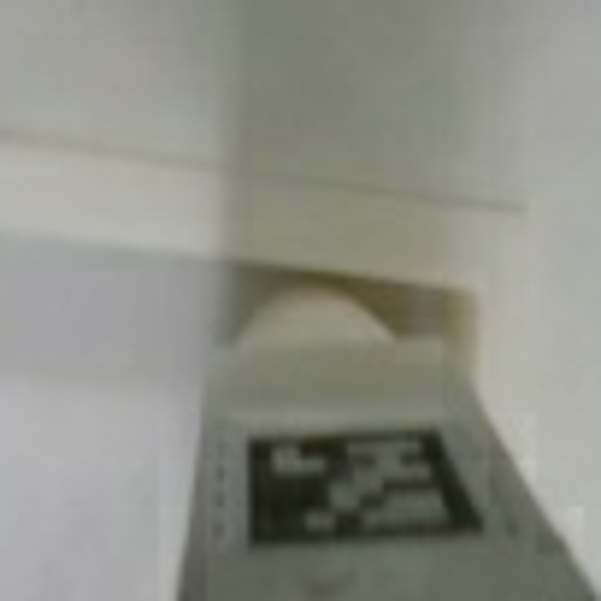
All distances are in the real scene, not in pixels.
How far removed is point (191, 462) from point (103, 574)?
16 millimetres

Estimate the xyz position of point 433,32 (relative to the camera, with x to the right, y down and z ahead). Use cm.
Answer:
(1.7, -2.0, 12.0)

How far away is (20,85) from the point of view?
0.379 ft

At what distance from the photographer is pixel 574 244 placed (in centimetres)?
12.3

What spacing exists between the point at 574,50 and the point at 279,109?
3.9 cm

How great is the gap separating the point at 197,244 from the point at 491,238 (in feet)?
0.13

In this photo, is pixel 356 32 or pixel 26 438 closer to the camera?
pixel 356 32

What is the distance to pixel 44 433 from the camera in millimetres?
141

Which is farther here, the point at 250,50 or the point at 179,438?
the point at 179,438

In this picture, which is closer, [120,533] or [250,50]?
[250,50]

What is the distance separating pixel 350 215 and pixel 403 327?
0.44 inches

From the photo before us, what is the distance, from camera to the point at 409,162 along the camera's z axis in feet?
0.40

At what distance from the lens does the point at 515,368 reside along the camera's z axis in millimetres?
123

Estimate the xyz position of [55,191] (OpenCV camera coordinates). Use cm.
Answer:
(-3.1, -0.8, 11.7)

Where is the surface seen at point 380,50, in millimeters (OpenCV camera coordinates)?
(10, -18, 119)

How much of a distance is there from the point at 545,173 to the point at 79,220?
60 millimetres

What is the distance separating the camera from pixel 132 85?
0.12 meters

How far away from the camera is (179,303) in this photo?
14.2cm

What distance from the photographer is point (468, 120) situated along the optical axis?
0.12 m

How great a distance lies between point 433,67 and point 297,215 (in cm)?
2.1

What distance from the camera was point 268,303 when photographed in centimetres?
14.0
